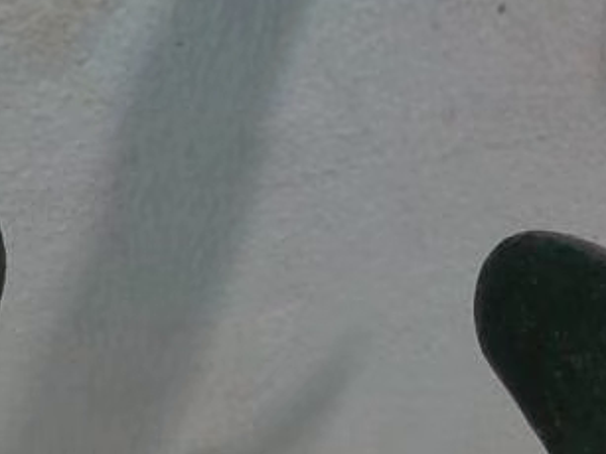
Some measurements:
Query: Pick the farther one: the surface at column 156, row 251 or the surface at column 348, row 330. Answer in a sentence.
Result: Between the surface at column 156, row 251 and the surface at column 348, row 330, the more distant from the lens is the surface at column 348, row 330.
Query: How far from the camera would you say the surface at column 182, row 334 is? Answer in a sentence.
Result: The surface at column 182, row 334 is at a depth of 8.8 in.
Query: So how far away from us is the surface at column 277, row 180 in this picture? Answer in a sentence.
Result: From where the picture was taken, the surface at column 277, row 180 is about 8.2 in away.
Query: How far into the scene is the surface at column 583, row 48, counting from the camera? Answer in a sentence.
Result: The distance from the camera to the surface at column 583, row 48 is 8.8 in.
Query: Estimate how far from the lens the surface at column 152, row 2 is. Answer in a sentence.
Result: The camera's distance to the surface at column 152, row 2 comes out to 6.7 in.
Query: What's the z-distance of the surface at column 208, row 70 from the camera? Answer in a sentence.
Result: From where the picture was taken, the surface at column 208, row 70 is about 7.3 in away.
